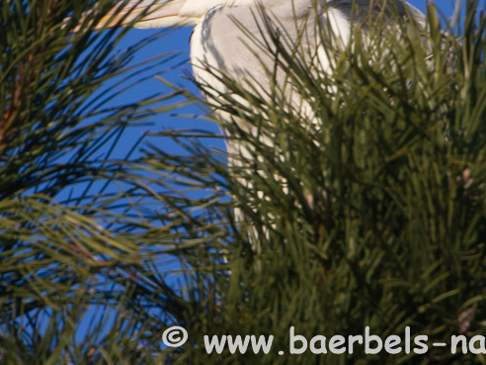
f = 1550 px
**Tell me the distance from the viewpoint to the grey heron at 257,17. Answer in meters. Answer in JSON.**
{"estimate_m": 1.64}

